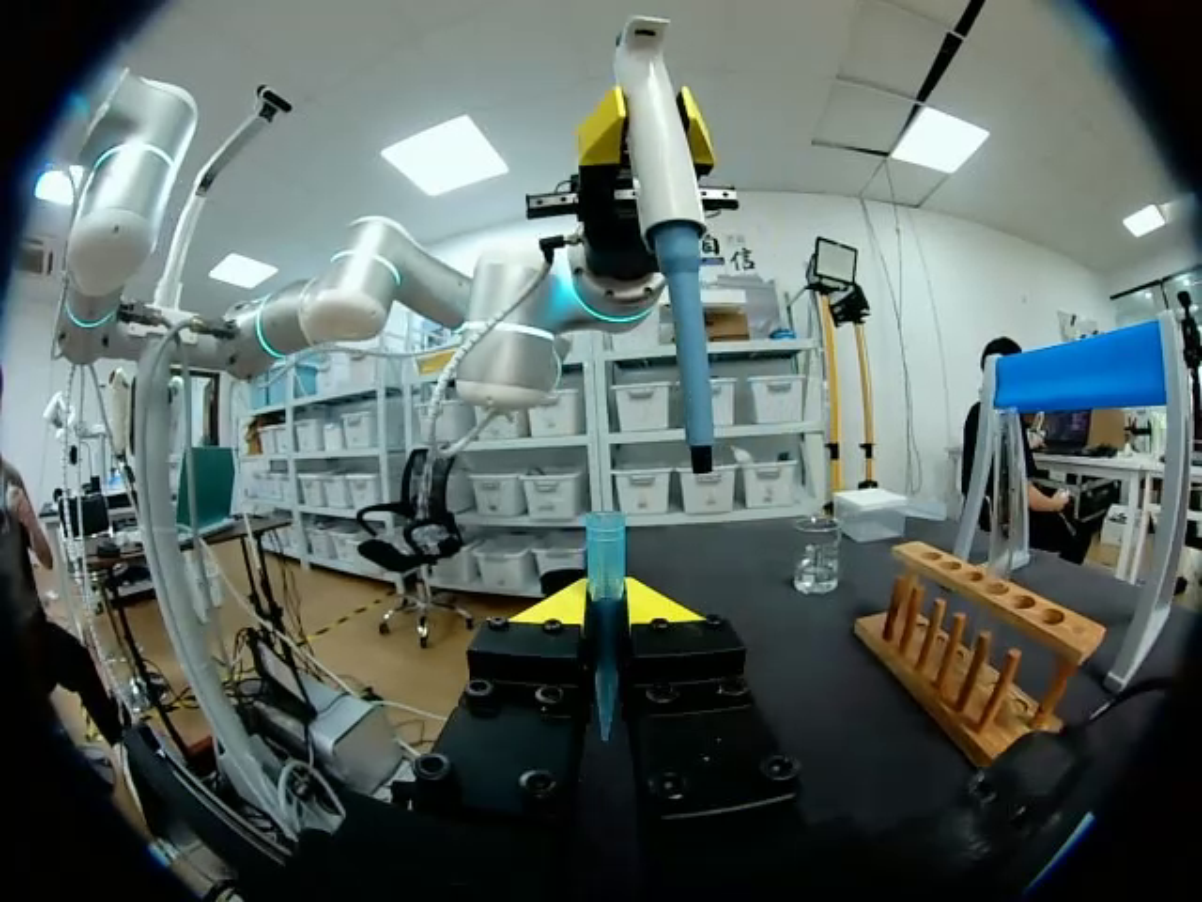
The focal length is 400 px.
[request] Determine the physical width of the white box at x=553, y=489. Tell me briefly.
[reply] The width of the white box at x=553, y=489 is 29.9 cm.
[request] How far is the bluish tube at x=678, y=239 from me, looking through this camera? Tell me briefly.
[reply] The bluish tube at x=678, y=239 is at a depth of 12.5 cm.
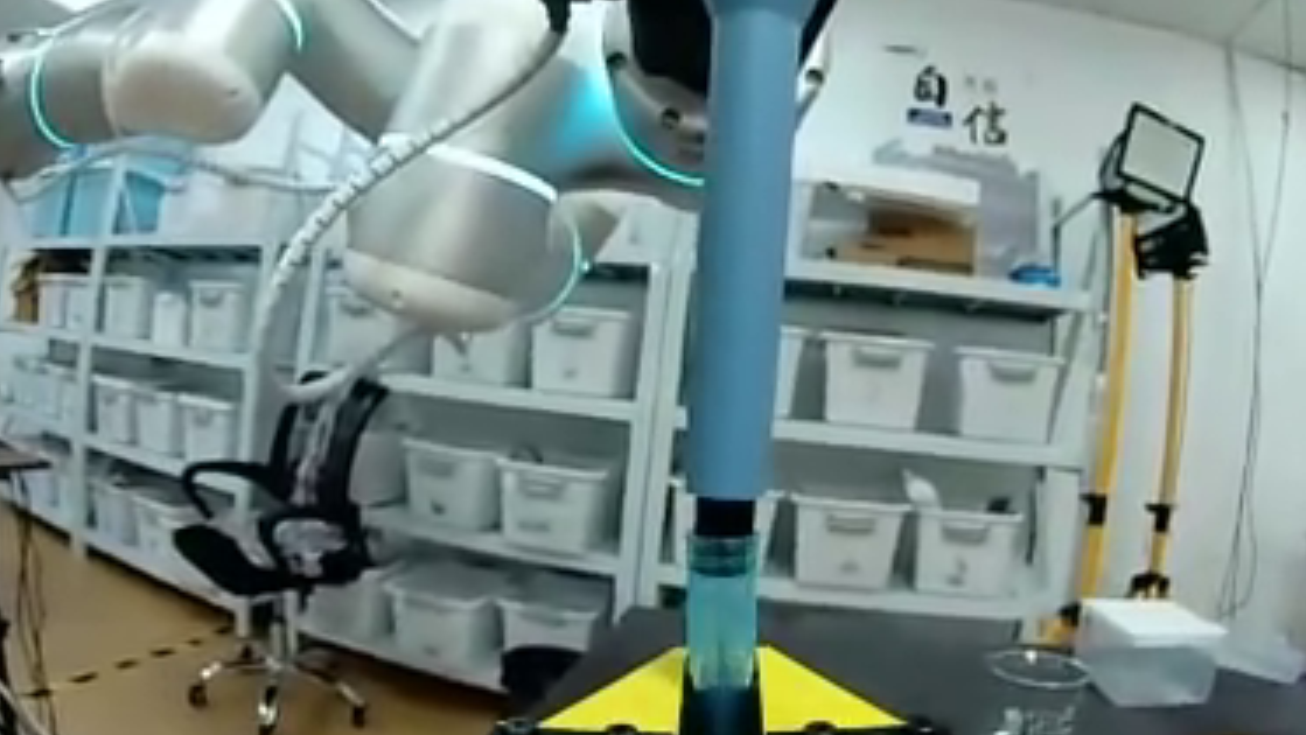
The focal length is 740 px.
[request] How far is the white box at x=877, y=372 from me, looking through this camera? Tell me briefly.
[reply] The white box at x=877, y=372 is at a depth of 186.9 cm.
